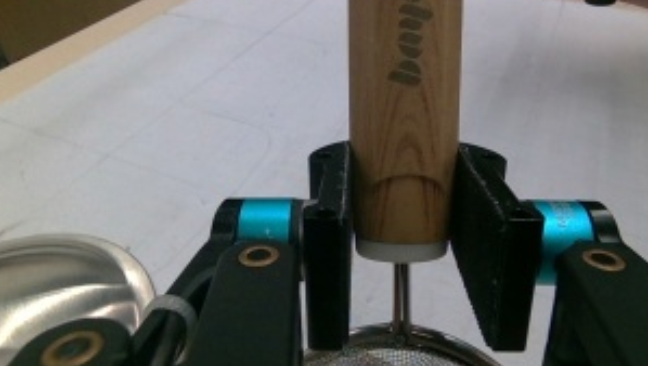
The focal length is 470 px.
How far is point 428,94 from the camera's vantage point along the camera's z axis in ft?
0.273

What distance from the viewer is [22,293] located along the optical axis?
0.242 m

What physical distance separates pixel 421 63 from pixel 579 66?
1.220ft

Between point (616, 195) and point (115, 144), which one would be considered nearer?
point (616, 195)

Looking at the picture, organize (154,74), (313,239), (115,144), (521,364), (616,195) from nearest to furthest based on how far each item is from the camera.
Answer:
1. (313,239)
2. (521,364)
3. (616,195)
4. (115,144)
5. (154,74)

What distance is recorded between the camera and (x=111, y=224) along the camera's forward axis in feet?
0.928

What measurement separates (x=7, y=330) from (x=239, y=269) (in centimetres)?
21.2

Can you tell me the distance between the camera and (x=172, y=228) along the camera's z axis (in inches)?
10.88

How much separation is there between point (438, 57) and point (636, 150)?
0.290 metres

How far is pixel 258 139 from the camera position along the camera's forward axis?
33.2 cm

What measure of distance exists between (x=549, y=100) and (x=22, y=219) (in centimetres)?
36.5

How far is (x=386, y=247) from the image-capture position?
8.9 cm

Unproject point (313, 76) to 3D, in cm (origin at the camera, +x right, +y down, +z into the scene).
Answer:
(-0.8, -8.9, 39.1)

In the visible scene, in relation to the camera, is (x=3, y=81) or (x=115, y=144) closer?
(x=115, y=144)

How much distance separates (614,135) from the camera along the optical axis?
314mm

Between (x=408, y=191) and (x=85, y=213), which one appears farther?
(x=85, y=213)

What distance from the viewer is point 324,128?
338mm

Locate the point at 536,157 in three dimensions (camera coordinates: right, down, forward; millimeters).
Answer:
(141, -17, 302)

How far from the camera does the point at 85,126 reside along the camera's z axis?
35.6 centimetres

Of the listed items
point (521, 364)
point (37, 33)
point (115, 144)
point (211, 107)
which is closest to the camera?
point (521, 364)

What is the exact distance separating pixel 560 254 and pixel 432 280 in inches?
6.80

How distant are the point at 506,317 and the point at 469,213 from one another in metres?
0.019

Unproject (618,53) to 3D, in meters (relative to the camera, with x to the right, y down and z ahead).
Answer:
(0.265, -0.117, 0.398)
